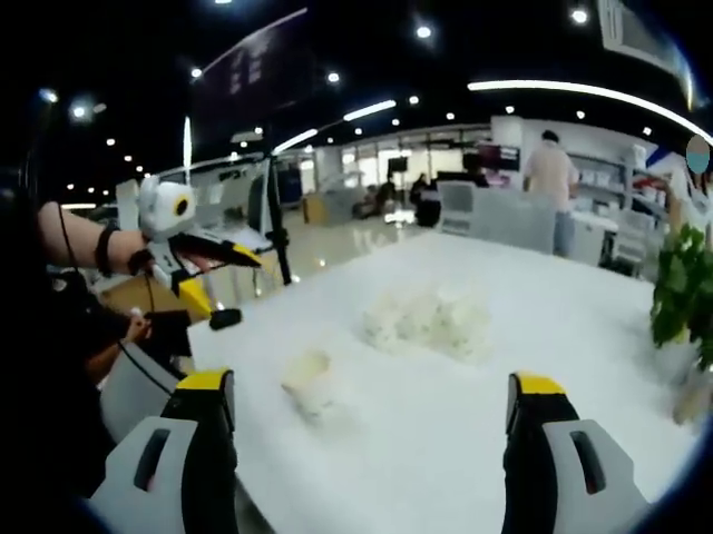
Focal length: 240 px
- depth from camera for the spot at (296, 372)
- 26.9 centimetres
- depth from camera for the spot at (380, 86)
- 338.7 centimetres
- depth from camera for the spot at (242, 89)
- 49.2 centimetres
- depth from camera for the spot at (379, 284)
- 70.3 centimetres
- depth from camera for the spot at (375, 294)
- 64.6 centimetres
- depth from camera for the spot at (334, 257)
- 368.6 centimetres
